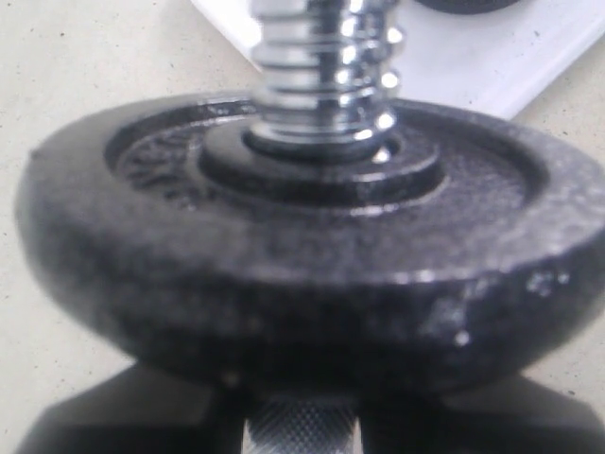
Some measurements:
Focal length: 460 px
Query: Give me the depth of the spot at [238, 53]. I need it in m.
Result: About 0.291 m from the camera.
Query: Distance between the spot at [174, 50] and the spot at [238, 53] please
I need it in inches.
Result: I'd say 1.7 in.
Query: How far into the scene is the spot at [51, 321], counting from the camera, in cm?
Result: The camera is 26.3 cm from the spot at [51, 321].
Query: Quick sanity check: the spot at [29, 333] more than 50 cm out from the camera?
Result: no
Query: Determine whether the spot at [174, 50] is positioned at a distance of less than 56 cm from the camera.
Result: yes
